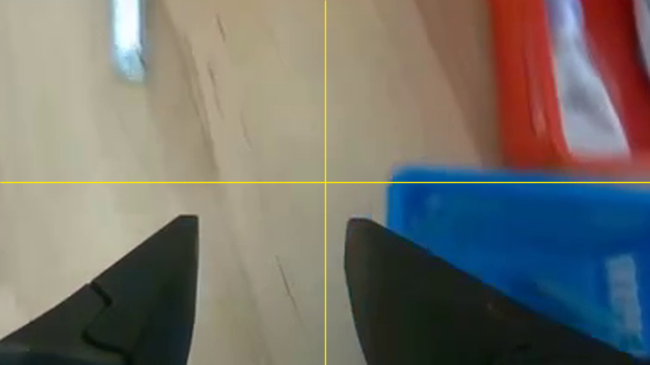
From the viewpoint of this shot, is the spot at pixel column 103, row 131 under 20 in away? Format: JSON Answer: {"value": true}
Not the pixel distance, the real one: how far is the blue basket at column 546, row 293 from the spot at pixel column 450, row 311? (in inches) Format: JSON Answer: {"value_in": 7.2}
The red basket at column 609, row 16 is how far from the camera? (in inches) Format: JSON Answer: {"value_in": 11.1}
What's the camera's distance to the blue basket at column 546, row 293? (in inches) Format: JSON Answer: {"value_in": 9.4}
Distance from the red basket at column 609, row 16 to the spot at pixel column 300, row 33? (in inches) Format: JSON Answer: {"value_in": 5.8}
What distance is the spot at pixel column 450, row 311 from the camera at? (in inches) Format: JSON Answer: {"value_in": 2.8}
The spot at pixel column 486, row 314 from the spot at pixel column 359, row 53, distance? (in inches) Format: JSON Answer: {"value_in": 7.9}
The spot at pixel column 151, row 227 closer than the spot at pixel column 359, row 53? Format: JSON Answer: {"value": true}
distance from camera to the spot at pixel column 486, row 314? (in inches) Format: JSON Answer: {"value_in": 2.8}
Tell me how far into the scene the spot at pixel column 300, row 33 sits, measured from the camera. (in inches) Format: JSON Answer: {"value_in": 10.1}
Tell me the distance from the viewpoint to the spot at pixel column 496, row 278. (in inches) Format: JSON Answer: {"value_in": 9.6}
